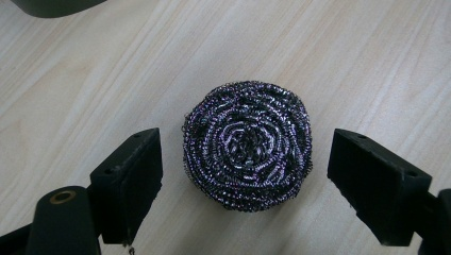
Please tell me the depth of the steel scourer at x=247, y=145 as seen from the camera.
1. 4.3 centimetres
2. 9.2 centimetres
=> 2.
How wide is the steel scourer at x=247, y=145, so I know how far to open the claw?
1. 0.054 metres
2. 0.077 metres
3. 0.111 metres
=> 1.
